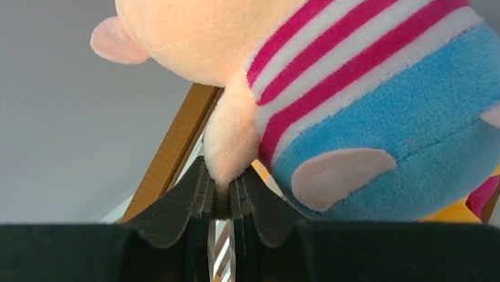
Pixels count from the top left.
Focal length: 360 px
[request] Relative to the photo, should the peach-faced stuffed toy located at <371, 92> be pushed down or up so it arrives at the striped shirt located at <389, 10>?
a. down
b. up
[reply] b
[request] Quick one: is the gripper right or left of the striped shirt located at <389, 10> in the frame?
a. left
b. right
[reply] a
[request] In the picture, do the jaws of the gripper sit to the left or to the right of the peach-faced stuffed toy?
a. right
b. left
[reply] b
